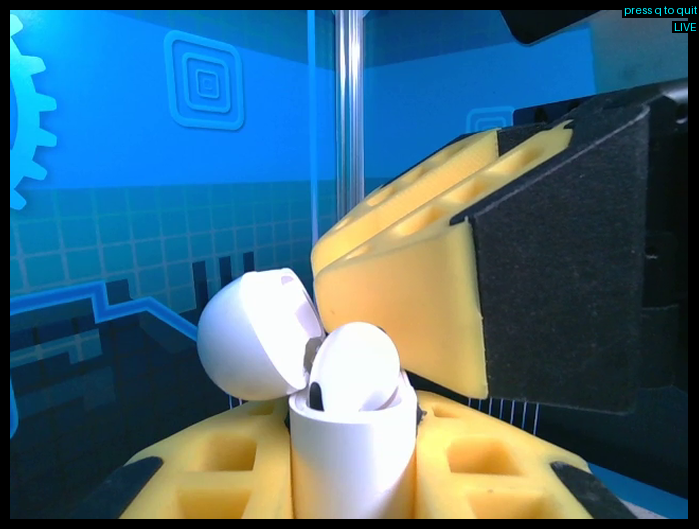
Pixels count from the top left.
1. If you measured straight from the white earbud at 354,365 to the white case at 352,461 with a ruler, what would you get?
0.6 inches
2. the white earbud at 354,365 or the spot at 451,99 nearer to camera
The white earbud at 354,365
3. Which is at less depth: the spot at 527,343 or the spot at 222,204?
The spot at 527,343
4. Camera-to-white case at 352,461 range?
2.4 inches
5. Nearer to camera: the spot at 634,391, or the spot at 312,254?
The spot at 634,391
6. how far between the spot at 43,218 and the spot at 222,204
8.6 inches
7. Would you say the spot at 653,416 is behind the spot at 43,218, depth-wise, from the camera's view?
Yep
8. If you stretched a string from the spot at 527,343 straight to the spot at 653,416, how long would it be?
25.0 inches
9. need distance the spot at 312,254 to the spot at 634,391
3.2 inches
